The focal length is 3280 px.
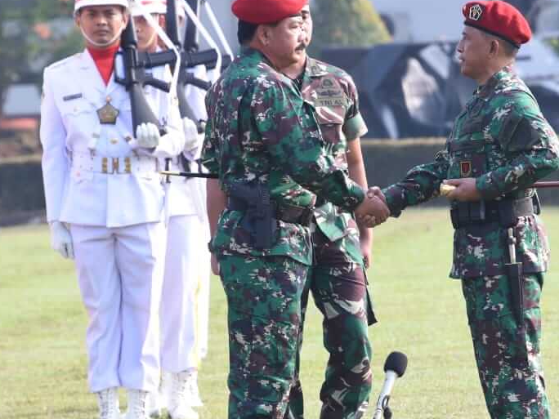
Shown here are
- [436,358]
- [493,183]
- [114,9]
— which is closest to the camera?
[493,183]

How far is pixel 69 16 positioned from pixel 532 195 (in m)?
63.2

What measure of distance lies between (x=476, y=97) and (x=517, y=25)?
13.2 inches

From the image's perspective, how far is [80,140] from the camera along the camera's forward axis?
1739 cm

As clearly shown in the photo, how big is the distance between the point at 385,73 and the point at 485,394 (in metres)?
46.9

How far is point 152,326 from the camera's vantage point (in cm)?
1772

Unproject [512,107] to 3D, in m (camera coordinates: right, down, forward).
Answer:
(0.93, -0.41, 13.00)

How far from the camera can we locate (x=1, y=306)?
103ft

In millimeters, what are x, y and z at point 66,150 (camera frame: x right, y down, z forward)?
(-1143, -316, 17640)

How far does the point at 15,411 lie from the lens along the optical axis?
19.8 metres

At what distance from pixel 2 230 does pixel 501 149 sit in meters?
39.4

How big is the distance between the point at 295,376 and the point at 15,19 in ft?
199

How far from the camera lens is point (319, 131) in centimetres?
1290

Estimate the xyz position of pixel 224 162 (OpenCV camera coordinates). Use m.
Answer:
(-0.22, -0.18, 12.98)

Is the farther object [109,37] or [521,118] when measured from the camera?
[109,37]

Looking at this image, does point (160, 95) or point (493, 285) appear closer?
point (493, 285)

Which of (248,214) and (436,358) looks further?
(436,358)

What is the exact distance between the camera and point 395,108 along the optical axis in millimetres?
60451

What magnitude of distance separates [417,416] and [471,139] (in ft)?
15.7

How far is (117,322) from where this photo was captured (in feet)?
57.9

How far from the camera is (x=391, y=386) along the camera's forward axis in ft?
40.4

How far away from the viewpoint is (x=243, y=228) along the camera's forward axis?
12842 mm

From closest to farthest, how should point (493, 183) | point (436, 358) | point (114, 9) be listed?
point (493, 183) < point (114, 9) < point (436, 358)
